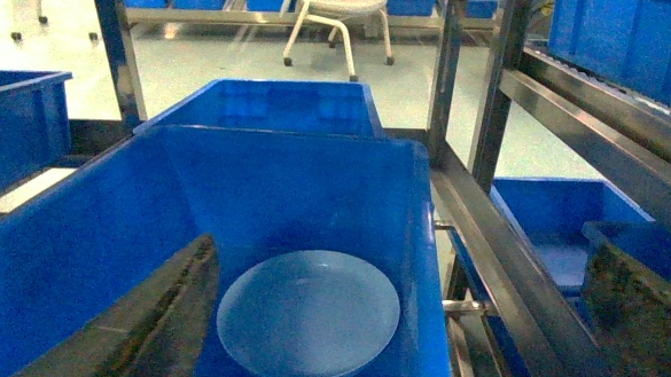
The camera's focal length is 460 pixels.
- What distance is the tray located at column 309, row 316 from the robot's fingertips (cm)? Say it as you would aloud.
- Forty-two centimetres
